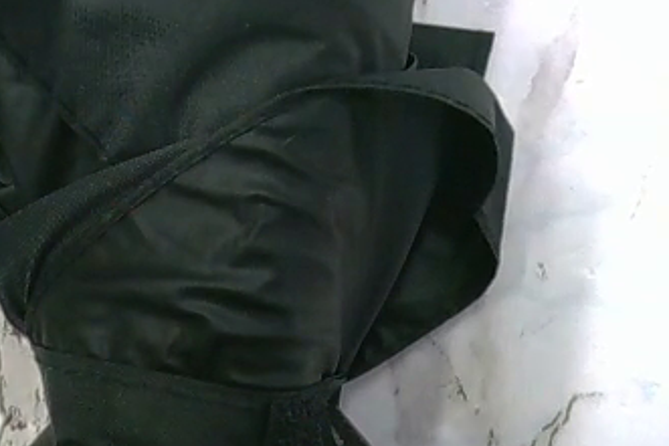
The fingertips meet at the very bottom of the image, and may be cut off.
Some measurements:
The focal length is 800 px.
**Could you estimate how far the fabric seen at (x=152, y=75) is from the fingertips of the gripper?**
3.0 in

